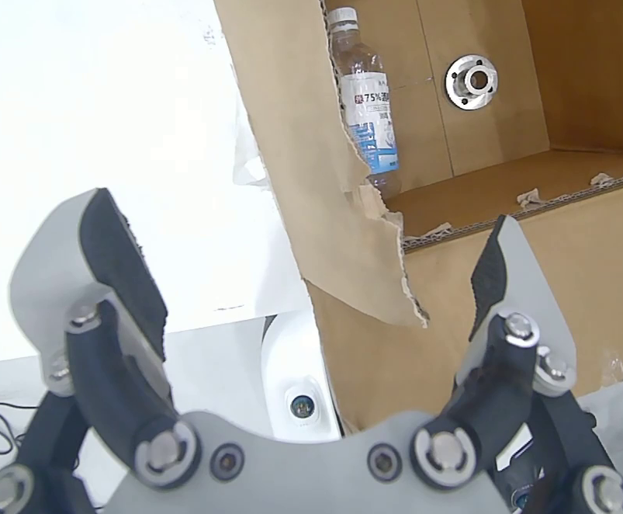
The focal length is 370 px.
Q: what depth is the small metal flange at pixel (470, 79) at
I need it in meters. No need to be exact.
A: Estimated at 0.36 m.
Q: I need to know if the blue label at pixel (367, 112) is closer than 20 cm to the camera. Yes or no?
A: No
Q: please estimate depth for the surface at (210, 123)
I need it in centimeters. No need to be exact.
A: About 38 cm.
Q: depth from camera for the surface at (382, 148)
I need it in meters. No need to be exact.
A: Looks like 0.33 m.
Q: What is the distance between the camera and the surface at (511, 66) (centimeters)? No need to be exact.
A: About 37 cm from the camera.
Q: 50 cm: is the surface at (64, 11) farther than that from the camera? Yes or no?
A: No
